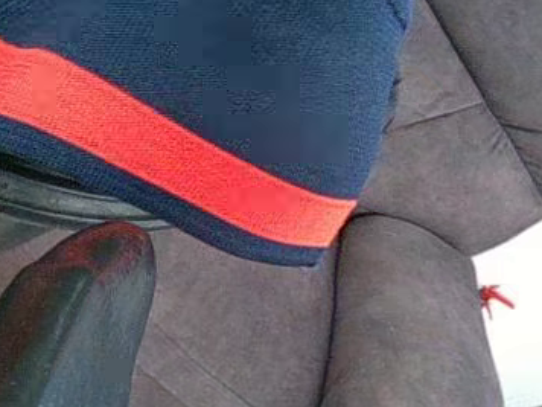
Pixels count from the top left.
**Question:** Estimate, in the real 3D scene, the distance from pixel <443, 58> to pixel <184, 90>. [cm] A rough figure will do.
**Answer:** 89cm

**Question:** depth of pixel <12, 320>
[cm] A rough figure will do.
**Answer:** 6cm

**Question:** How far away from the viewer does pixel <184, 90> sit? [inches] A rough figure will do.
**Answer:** 5in

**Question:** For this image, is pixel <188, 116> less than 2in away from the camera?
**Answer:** No

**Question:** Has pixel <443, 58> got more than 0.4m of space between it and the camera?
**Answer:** Yes

